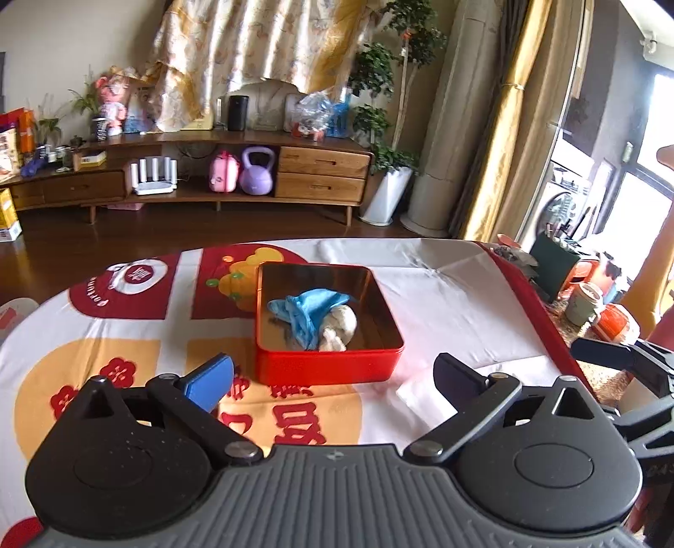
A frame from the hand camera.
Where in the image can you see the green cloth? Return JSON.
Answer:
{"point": null}
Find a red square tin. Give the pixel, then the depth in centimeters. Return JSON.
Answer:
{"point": [329, 367], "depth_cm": 36}
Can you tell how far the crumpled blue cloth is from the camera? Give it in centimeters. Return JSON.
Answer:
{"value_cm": 43}
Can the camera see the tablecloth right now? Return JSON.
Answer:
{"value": true}
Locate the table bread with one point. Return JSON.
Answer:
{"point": null}
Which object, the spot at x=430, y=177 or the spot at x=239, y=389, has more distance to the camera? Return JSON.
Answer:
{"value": "spot at x=430, y=177"}
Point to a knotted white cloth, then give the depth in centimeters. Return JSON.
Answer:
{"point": [341, 327], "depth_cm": 41}
